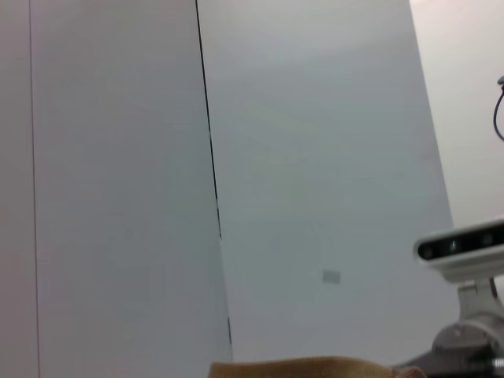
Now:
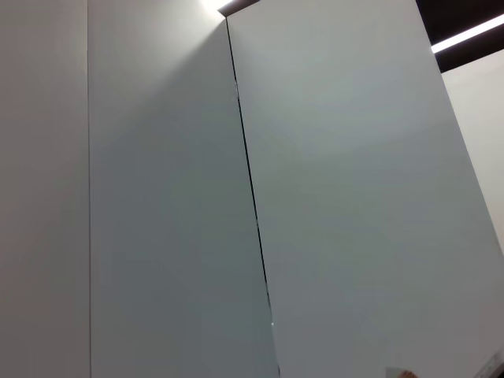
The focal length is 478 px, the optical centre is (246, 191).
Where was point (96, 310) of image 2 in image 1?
[41, 204]
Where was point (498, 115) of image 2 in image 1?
[453, 37]
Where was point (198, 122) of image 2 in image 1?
[150, 16]
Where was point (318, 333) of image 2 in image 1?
[263, 238]
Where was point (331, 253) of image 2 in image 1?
[281, 164]
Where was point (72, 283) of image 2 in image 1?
[14, 175]
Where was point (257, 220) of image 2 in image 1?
[209, 127]
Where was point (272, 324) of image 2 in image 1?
[219, 228]
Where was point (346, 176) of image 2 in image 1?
[302, 87]
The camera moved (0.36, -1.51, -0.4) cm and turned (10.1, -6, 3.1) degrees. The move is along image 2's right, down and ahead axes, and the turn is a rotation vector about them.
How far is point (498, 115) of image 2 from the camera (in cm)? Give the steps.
Match in image 1: (453, 37)
Lens distortion: small
Without the rotation = (453, 37) rotated by (-10.1, 6, -3.1) degrees = (498, 108)
Parallax in y = 108 - 115 = -7 px, too small to triangulate
Depth: about 150.0 cm
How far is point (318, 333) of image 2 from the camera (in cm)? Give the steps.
Match in image 1: (263, 238)
Lens distortion: small
Without the rotation = (263, 238) rotated by (-10.1, 6, -3.1) degrees = (320, 324)
Parallax in y = 324 - 333 = -9 px, too small to triangulate
Depth: about 83.7 cm
